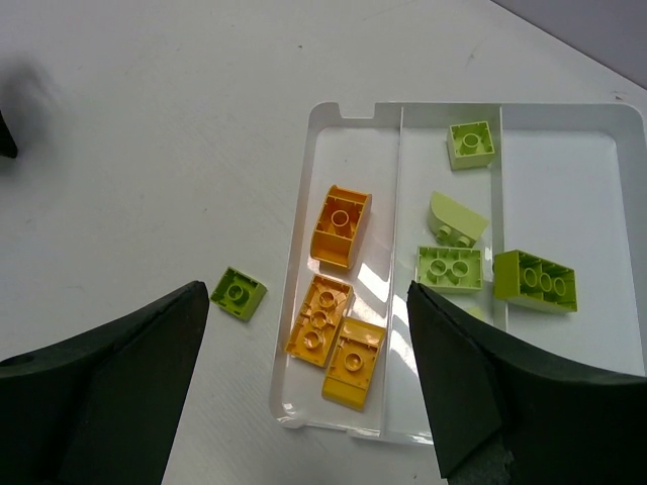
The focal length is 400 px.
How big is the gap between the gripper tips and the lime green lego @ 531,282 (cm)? approximately 19.2 cm
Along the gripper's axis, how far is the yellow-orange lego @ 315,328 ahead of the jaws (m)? approximately 0.061 m
